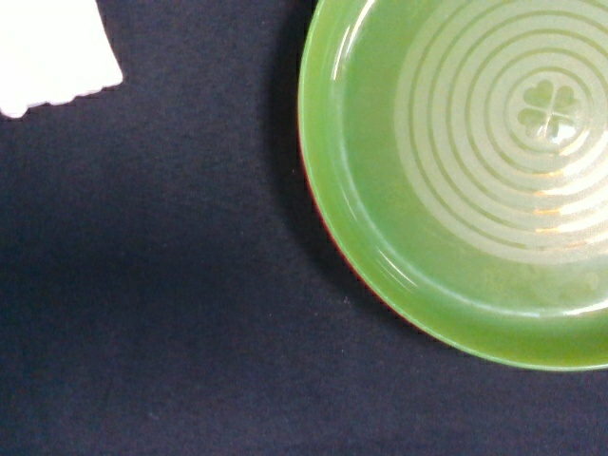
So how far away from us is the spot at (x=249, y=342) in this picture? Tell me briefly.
I'd estimate 228 mm.
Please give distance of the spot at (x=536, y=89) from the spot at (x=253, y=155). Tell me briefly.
Straight line: 111 mm.
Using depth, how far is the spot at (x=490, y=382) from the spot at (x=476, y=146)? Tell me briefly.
About 92 mm apart.
